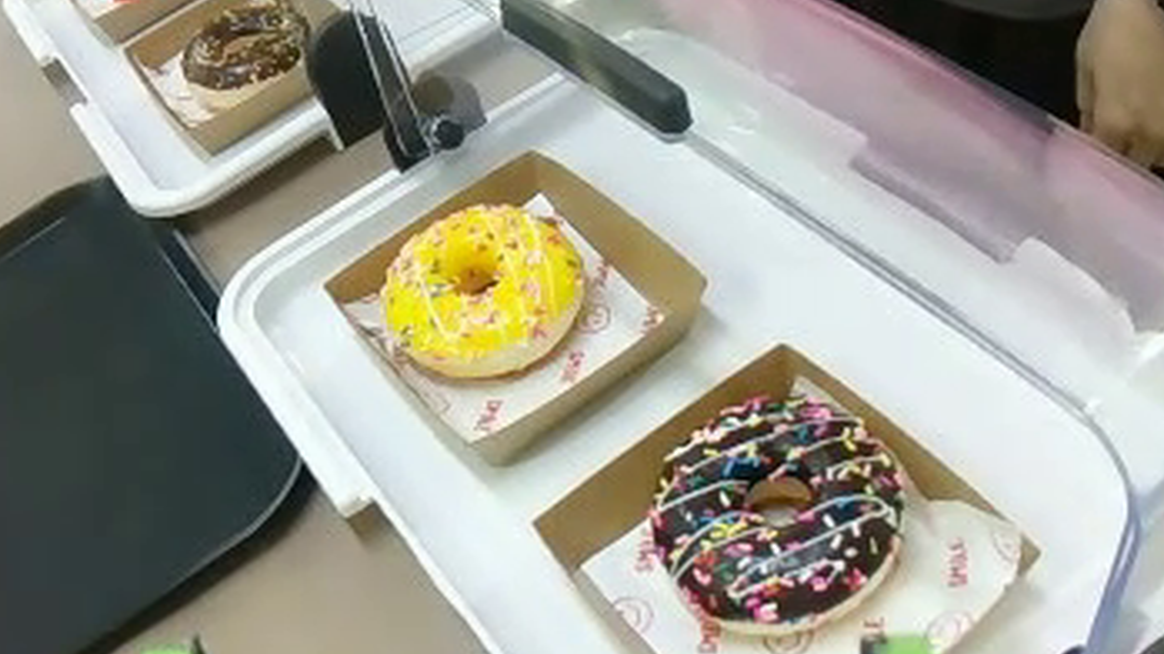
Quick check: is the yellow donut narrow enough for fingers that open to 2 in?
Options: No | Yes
No
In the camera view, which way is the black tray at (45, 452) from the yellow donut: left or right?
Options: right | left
left
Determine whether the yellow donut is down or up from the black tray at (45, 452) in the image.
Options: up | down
up
